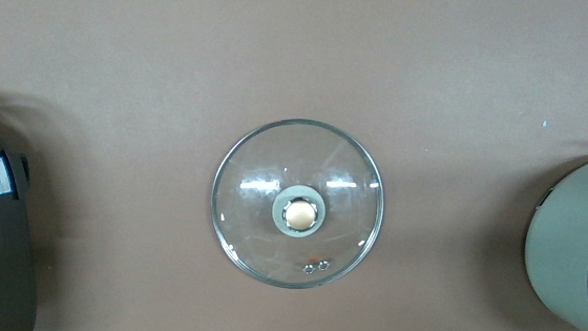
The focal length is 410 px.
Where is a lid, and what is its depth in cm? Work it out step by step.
Pixel: (296, 192)
Endpoints: (212, 203), (382, 203)
Span in pixels = 382 - 212 = 170 px
Real span ≈ 24.0 cm
Distance = focal length · real span / span in pixels = 410 · 24.0 / 170 = 57.9 cm
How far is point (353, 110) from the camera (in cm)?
55.3
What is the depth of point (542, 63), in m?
0.54
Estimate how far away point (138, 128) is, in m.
0.56
